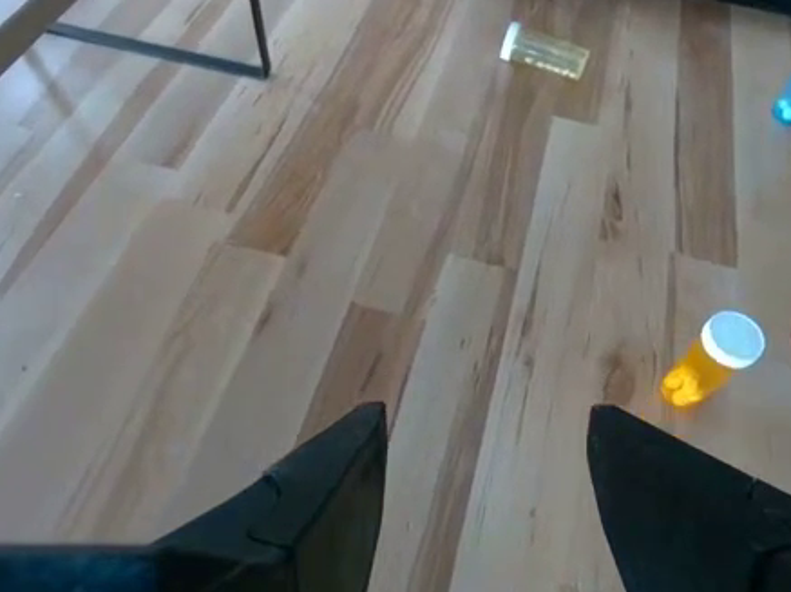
For someone behind the camera facing the same way, is the white cap @ (733, 337) on their left-hand side?
a: no
b: yes
a: no
Turn this picture through a half turn: is the white cap @ (733, 337) then on the right or left of it?
a: right
b: left
b: left
